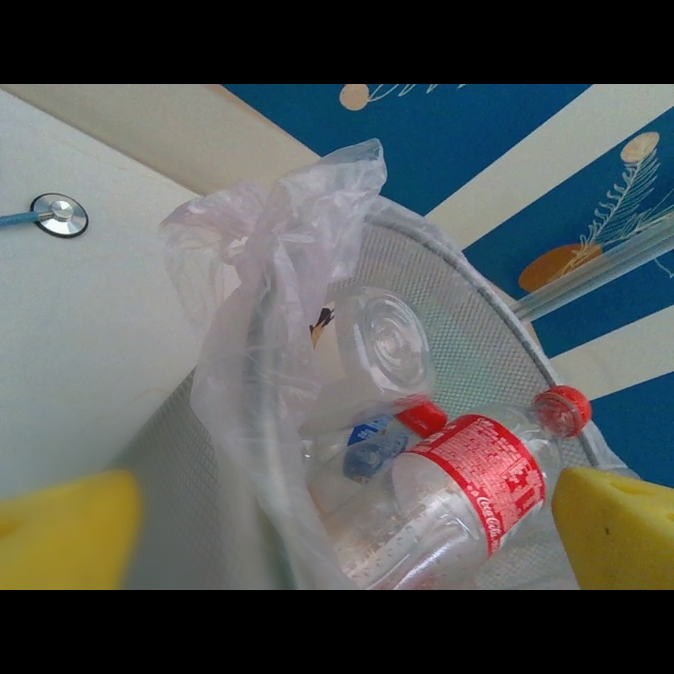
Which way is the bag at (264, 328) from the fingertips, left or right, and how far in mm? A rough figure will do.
21 left
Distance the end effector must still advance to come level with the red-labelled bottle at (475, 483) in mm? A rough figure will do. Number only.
69
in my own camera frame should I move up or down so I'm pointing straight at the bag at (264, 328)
up
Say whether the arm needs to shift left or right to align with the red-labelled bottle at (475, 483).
right
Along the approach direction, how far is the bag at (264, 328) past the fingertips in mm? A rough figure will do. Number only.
30
